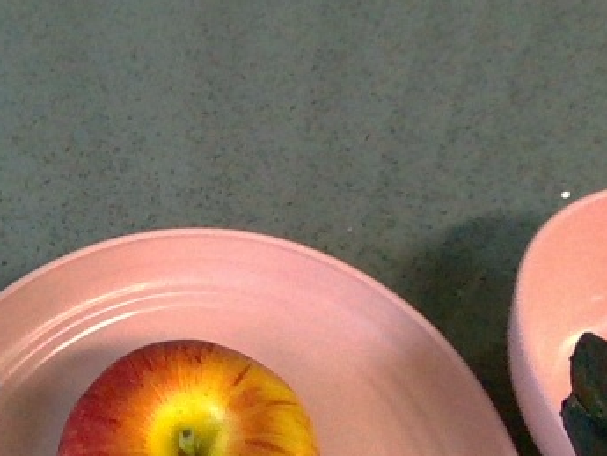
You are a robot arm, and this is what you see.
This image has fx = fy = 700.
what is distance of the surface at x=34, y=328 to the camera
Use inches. 9.4
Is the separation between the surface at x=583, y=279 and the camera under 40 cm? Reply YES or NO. YES
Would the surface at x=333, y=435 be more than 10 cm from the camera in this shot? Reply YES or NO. YES
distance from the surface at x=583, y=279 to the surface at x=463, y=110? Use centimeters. 13.3
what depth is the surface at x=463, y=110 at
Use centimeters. 37.5
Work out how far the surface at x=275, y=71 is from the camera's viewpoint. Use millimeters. 379
